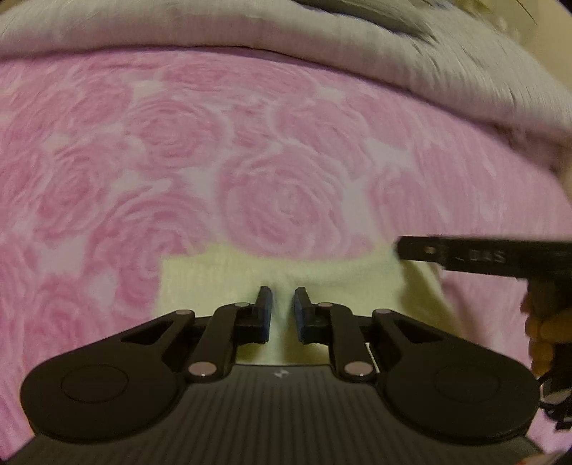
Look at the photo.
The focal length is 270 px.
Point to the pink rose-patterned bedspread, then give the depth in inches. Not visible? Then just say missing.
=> x=250, y=161, 10.4 inches
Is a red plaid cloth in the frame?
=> No.
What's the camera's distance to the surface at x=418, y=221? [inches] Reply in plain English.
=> I'd say 11.0 inches.
